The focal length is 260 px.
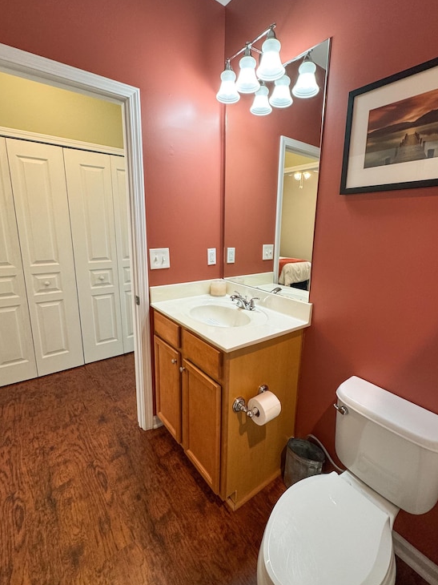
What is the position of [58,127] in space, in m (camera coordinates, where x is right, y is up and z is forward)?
(-1.31, 1.37, 2.18)

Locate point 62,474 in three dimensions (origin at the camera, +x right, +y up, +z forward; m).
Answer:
(-0.85, -0.99, 1.53)

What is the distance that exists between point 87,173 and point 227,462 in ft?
8.02

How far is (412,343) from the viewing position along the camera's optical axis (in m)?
0.98

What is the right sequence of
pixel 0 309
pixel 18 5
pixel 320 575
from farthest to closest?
pixel 0 309 → pixel 18 5 → pixel 320 575

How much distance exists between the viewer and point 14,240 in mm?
2145

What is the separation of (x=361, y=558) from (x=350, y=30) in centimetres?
187

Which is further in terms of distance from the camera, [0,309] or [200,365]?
[0,309]

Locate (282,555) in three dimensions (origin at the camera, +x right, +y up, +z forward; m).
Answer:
(0.19, -0.76, 0.79)

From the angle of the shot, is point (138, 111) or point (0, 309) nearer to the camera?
point (138, 111)

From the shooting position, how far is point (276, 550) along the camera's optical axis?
81 centimetres

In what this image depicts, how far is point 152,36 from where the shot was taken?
4.51 feet

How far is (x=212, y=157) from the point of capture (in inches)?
67.5

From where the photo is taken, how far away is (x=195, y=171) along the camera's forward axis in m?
1.66

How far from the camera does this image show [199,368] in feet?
4.16

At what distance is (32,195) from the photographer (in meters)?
2.15

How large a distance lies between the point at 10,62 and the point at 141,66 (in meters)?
0.59

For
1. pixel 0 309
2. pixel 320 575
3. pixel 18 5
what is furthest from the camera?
pixel 0 309

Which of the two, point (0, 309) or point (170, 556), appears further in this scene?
point (0, 309)

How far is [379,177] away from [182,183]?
3.59 feet

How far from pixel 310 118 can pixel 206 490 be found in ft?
6.45

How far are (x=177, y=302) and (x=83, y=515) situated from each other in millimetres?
1118

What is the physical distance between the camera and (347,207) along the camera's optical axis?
3.68 ft
